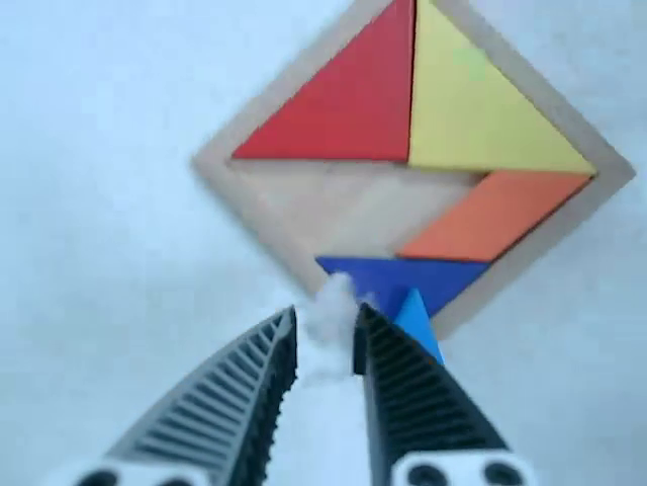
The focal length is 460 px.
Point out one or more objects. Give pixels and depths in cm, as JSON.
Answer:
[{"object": "small light blue triangle", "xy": [417, 319], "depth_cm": 16.8}, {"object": "orange parallelogram", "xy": [495, 213], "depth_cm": 17.1}, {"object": "yellow triangle", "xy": [475, 111], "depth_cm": 17.3}, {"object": "dark blue triangle", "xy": [404, 275], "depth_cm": 17.6}, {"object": "square wooden tray", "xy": [238, 197], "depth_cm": 18.9}, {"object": "red triangle", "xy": [344, 106], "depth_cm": 17.8}]

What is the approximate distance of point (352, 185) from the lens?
18.4 centimetres

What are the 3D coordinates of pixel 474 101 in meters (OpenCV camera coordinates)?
(0.057, -0.053, 0.173)

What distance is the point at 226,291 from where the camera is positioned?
0.191 metres

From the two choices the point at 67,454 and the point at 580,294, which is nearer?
the point at 580,294

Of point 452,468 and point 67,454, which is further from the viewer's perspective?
point 67,454

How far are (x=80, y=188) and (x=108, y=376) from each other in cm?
8.1

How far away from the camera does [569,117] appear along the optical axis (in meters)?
0.170

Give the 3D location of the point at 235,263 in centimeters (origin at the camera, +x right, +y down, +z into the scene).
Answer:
(-3.7, 0.9, 19.1)

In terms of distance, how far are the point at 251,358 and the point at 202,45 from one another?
0.468 ft

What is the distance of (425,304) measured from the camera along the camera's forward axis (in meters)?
0.175

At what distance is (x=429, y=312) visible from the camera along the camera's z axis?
0.576 ft

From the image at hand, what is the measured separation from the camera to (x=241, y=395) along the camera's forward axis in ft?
0.311

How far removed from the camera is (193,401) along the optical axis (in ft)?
0.306

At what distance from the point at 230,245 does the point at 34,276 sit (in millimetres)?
88

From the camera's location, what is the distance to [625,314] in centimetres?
17.5

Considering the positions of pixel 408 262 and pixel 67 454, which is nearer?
pixel 408 262

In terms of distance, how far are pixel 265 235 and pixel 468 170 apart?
84mm
